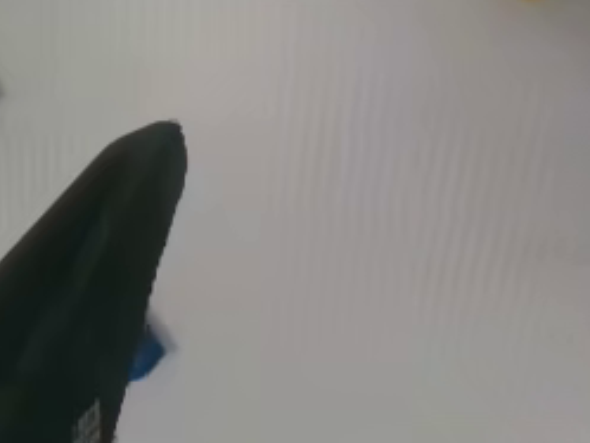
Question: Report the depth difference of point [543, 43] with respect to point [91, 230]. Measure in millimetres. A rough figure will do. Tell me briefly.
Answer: Roughly 100 millimetres farther from the camera.

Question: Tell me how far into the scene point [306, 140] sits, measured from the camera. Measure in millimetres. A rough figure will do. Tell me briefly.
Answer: Close to 238 millimetres.

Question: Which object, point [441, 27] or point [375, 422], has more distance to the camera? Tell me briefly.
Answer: Point [375, 422] is the more distant one.

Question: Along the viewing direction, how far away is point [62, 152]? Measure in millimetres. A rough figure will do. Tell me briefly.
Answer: Its depth is about 269 millimetres.

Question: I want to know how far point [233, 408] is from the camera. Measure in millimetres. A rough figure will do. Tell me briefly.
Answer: Around 297 millimetres.

